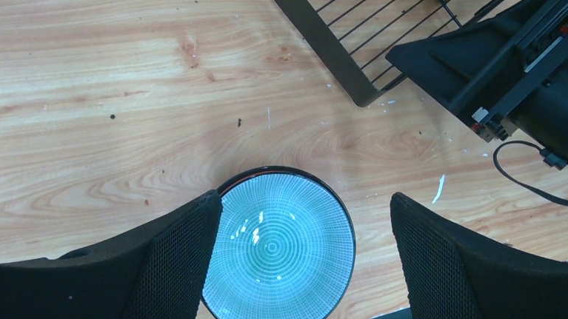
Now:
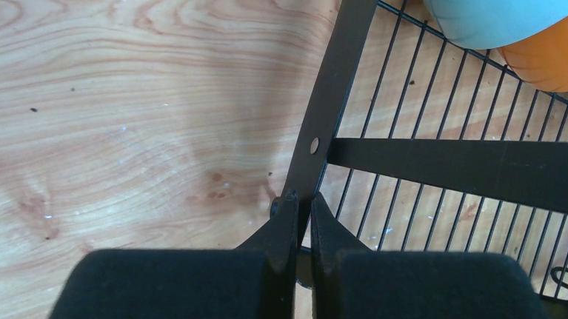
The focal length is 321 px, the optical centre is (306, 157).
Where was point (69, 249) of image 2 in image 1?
[201, 75]
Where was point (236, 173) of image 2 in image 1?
[295, 48]
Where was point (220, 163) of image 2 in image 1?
[286, 41]
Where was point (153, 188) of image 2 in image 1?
[249, 49]
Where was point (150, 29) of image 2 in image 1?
out of view
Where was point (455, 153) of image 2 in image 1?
moved
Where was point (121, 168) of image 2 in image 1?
[233, 36]
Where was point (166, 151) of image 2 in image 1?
[258, 30]
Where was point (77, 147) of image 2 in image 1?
[213, 22]
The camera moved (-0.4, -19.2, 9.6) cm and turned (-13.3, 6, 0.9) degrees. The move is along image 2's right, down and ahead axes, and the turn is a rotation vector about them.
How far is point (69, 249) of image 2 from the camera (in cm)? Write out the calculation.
Same point in image 1: (201, 75)
Lens distortion: small
Corrected for the turn = (201, 75) rotated by (13.3, -6, -0.9) degrees = (148, -15)
Disparity in y = -15 - 249 = -264 px
Pixels from centre = -15 - 157 = -172 px
Depth = (focal length * move down - pixels from centre * move ahead) / disparity = (321 * (-19.2) - (-172) * 9.6) / (-264) = (-6163.2 - (-1651.2)) / (-264) = -4512 / (-264) = 17.1 cm
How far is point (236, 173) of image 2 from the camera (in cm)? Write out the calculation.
Same point in image 1: (295, 48)
Lens distortion: small
Corrected for the turn = (295, 48) rotated by (13.3, -6, -0.9) degrees = (255, -45)
Disparity in y = -45 - 173 = -218 px
Pixels from centre = -45 - 157 = -202 px
Depth = (focal length * move down - pixels from centre * move ahead) / disparity = (321 * (-19.2) - (-202) * 9.6) / (-218) = (-6163.2 - (-1939.2)) / (-218) = -4224 / (-218) = 19.4 cm
